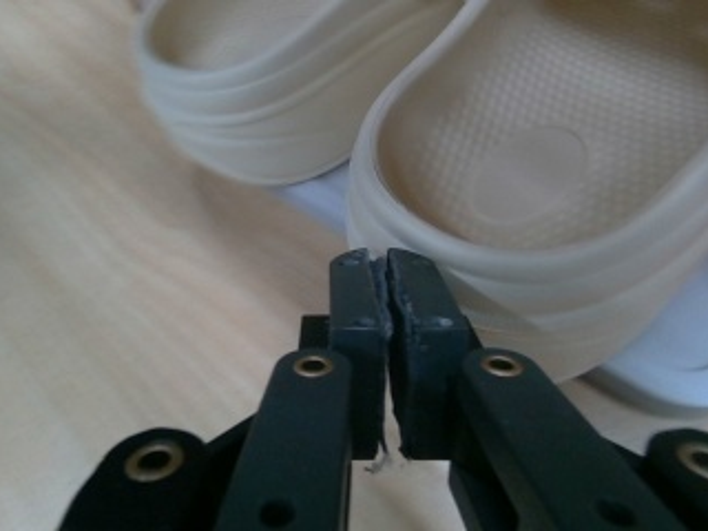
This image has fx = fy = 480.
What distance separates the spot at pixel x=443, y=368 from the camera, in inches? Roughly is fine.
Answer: Looks like 3 inches.
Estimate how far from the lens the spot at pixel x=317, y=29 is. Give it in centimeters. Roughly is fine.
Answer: Approximately 14 centimeters.
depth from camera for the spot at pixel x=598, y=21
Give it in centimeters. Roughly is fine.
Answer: Its depth is about 15 centimeters.
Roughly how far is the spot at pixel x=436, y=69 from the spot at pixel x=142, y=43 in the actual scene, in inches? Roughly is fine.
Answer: Estimated: 4 inches.
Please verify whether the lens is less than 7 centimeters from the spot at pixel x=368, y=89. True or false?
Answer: false
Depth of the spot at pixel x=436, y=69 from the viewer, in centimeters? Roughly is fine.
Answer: 13 centimeters.
